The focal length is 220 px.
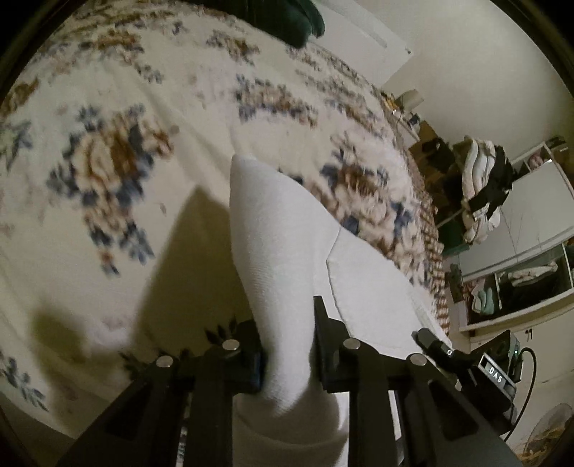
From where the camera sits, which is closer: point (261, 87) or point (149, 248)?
point (149, 248)

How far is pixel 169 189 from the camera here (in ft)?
0.721

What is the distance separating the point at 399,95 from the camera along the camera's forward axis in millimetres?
1346

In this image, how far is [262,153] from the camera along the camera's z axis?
309 millimetres

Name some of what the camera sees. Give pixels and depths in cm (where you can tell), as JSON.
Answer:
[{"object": "white ribbed pants", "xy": [282, 244], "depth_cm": 10.7}, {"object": "floral bedspread", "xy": [108, 151]}]

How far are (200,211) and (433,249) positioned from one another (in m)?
0.615

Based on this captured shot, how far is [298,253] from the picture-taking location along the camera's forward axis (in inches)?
4.30

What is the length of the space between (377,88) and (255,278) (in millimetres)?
1818

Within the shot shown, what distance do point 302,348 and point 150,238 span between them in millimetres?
191

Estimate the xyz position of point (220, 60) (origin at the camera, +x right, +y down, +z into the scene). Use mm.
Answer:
(-162, -433, 365)

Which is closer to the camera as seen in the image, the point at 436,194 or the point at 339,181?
the point at 339,181

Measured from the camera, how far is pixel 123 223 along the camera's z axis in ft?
0.592

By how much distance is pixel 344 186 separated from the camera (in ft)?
1.281

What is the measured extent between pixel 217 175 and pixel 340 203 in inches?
8.10

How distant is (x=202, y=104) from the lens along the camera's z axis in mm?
282

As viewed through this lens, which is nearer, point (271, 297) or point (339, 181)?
point (271, 297)

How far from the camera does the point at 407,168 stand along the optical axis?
0.684 metres

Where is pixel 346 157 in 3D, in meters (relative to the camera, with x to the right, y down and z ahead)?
(0.125, -0.191, 0.445)
